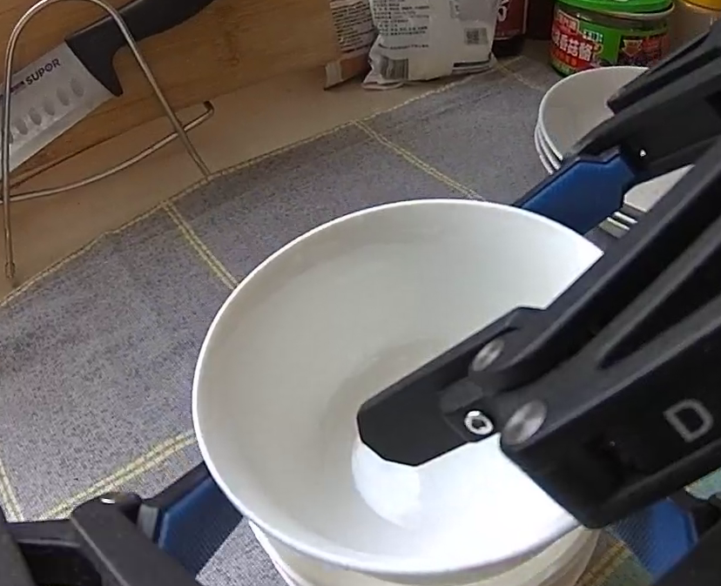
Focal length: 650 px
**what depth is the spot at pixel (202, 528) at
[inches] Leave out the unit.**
4.6

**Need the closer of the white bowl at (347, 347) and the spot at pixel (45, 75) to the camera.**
white bowl at (347, 347)

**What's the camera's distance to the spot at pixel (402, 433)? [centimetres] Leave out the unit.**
12.9

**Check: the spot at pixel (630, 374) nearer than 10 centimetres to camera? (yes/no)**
Yes.

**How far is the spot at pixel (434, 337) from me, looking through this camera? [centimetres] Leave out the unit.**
18.8

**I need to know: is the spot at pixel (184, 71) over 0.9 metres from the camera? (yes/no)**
No.

